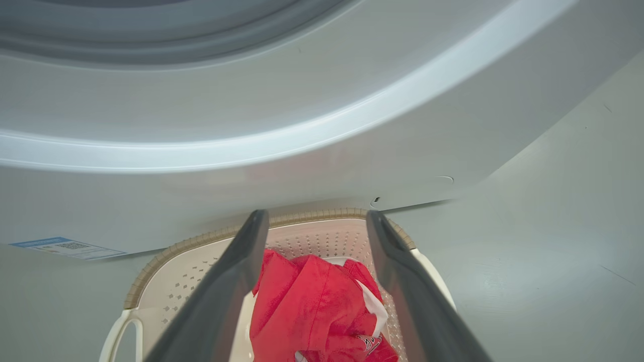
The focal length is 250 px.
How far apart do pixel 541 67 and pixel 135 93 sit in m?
0.26

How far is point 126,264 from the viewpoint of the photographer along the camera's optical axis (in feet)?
1.00

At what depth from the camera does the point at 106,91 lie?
0.15m

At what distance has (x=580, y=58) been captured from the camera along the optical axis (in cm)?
14.5

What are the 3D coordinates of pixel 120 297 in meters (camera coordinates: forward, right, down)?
(0.293, -0.248, 0.127)

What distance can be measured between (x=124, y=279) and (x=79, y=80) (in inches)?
10.19

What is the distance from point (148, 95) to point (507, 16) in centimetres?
20.9

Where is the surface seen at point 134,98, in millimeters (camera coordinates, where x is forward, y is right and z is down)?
(152, -120, -61)

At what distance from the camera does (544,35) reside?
12.8 centimetres

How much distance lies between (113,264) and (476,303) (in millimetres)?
541

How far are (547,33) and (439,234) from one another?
36.5 centimetres

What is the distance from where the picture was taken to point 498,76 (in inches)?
6.02

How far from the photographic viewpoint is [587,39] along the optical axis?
13.2 centimetres

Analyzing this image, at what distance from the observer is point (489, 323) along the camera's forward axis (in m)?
0.39

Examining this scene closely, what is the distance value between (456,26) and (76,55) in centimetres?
21.2

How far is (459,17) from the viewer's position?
12.5 cm

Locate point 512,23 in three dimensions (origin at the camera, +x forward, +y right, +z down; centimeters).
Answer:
(12.1, 9.9, -8.9)

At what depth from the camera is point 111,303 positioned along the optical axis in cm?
28.9
